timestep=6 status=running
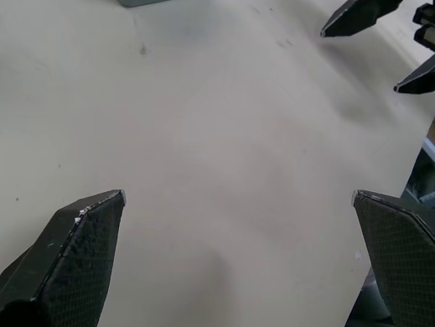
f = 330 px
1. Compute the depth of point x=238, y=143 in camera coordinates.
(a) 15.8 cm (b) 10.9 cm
(a) 15.8 cm
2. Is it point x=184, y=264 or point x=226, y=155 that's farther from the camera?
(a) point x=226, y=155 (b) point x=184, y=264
(a) point x=226, y=155
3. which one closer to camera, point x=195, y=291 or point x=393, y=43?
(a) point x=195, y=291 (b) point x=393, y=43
(a) point x=195, y=291
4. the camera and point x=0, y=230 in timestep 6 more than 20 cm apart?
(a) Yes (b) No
(b) No
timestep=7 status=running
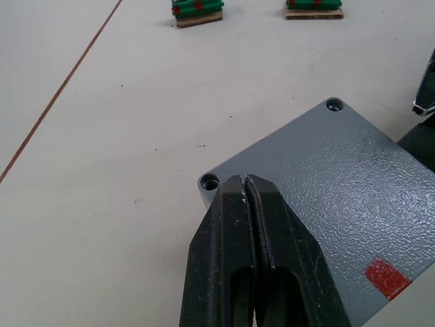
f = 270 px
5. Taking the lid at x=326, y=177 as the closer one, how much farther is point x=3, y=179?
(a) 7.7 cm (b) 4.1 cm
(a) 7.7 cm
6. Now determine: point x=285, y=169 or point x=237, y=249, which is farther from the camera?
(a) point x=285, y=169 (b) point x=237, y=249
(a) point x=285, y=169
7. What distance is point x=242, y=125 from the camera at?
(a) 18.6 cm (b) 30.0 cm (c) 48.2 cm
(a) 18.6 cm
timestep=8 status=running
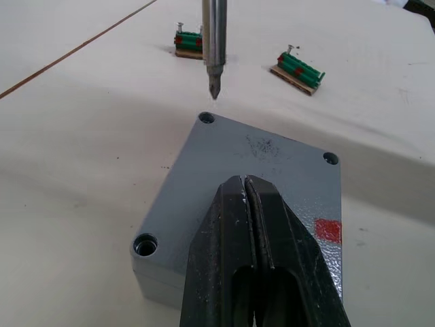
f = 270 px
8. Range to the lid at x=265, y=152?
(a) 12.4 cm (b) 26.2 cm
(a) 12.4 cm
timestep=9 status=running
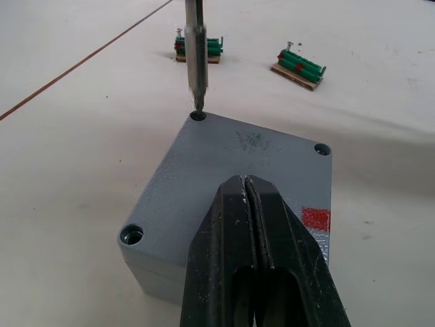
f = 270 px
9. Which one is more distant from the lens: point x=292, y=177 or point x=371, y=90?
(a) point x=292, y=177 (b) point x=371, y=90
(b) point x=371, y=90
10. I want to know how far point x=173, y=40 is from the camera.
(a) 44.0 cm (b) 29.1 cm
(b) 29.1 cm
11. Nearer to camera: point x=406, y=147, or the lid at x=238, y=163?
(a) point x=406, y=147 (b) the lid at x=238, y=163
(b) the lid at x=238, y=163
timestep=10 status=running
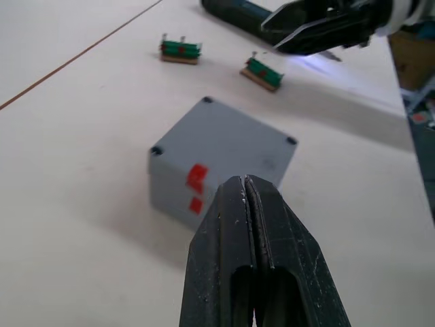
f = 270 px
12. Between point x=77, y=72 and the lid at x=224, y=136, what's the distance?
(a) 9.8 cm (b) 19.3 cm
(b) 19.3 cm
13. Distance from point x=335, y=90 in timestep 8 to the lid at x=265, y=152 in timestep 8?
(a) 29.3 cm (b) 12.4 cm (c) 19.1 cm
(c) 19.1 cm
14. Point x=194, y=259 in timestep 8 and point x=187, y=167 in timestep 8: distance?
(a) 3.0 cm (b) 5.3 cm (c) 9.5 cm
(b) 5.3 cm
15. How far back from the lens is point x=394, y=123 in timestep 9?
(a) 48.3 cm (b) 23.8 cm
(b) 23.8 cm
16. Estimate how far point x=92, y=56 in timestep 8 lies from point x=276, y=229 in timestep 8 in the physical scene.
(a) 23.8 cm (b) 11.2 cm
(a) 23.8 cm
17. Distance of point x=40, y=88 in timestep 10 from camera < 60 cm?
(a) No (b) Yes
(b) Yes
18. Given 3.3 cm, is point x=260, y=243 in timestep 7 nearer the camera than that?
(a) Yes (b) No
(b) No
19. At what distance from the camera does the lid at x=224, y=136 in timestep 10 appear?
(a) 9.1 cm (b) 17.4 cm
(b) 17.4 cm
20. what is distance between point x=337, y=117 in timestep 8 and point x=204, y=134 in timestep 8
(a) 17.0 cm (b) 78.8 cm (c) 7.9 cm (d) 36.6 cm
(a) 17.0 cm
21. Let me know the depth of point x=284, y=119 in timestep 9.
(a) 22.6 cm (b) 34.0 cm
(a) 22.6 cm
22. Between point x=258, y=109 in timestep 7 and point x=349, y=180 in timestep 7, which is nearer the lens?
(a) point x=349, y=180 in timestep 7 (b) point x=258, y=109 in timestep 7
(a) point x=349, y=180 in timestep 7
